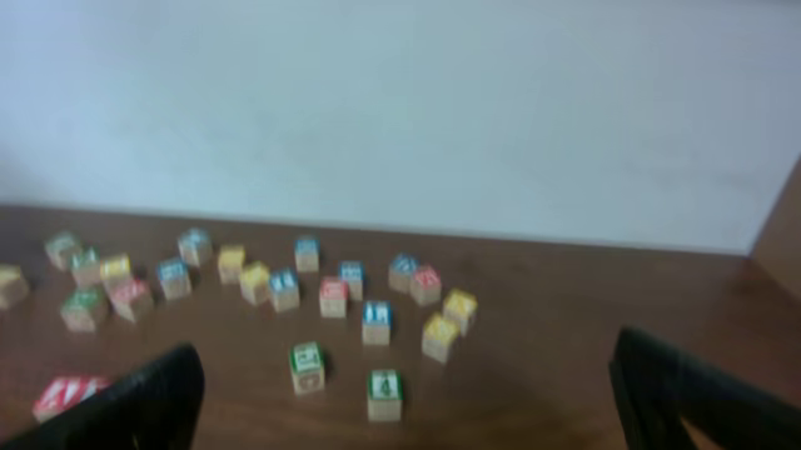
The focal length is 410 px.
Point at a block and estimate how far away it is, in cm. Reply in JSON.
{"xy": [307, 366], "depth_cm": 39.3}
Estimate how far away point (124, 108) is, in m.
0.572
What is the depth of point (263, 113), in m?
0.568
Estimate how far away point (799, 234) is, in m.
0.570
